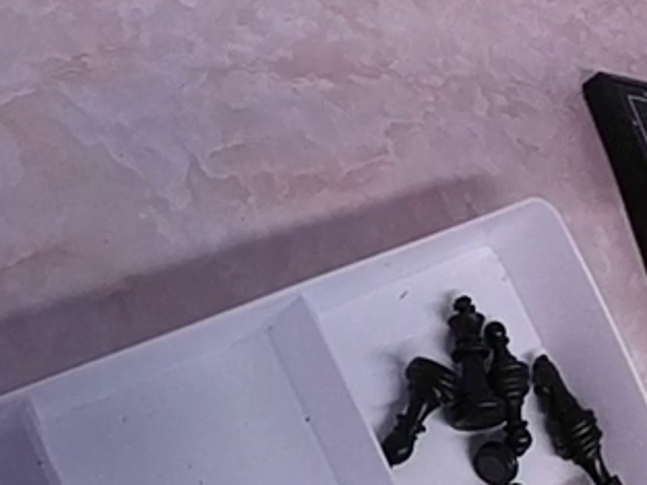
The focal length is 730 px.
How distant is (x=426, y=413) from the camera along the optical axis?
0.746ft

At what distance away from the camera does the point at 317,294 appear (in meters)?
0.215

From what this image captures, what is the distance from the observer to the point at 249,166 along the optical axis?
0.253 meters

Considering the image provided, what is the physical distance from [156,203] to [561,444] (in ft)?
0.541

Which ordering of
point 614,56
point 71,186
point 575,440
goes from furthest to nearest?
1. point 614,56
2. point 575,440
3. point 71,186

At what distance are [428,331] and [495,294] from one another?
37 mm

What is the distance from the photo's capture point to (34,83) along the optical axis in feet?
0.771

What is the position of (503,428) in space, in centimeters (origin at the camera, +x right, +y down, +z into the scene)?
(6.4, 6.3, 24.4)

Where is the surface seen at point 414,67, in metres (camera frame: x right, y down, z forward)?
(0.040, -0.076, 0.307)

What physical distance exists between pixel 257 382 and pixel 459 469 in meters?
0.075

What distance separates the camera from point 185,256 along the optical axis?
0.229 meters

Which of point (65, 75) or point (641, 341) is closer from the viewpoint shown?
point (65, 75)

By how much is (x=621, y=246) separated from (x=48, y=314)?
0.797 feet

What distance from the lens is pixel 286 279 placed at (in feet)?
0.791

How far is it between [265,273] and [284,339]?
1.17 inches

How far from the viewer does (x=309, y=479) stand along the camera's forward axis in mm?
213

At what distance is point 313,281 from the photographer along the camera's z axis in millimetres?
203

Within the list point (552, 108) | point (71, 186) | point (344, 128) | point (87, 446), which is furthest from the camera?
point (552, 108)

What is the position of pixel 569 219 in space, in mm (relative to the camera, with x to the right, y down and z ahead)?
(107, -11, 307)

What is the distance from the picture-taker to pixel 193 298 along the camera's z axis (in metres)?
0.225

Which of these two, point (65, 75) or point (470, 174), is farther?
point (470, 174)

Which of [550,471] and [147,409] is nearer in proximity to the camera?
[147,409]

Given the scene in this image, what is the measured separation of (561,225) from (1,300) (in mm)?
186
